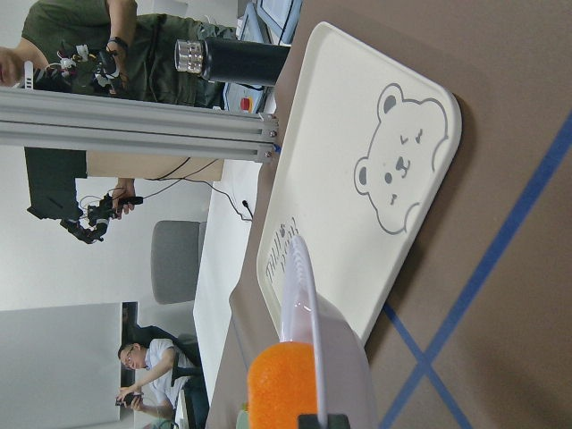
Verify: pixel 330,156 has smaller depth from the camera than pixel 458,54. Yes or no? no
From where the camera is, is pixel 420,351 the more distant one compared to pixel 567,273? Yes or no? yes
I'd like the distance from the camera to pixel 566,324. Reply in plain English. It's roughly 8.6 inches from the lens.
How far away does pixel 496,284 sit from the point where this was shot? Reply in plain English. Depth: 10.1 inches.
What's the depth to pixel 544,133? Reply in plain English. Estimated at 9.0 inches.
